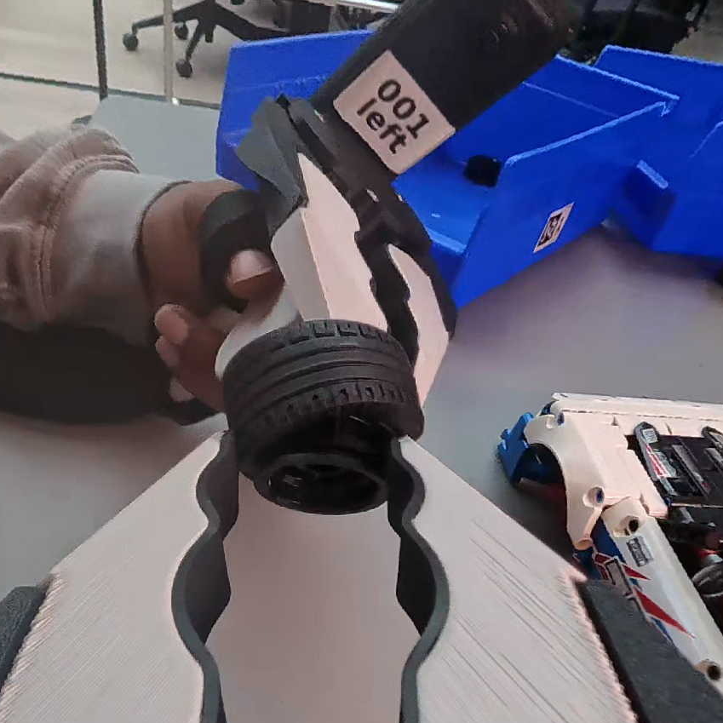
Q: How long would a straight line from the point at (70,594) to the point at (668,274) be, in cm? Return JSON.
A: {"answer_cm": 58.5}
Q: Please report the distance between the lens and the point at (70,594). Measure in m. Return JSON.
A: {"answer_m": 0.084}
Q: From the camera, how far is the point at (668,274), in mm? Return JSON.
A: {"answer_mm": 590}
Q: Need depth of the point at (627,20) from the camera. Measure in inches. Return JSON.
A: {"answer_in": 132.3}
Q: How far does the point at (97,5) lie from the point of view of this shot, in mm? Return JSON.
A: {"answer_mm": 2347}
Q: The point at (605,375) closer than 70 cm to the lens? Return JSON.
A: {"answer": true}
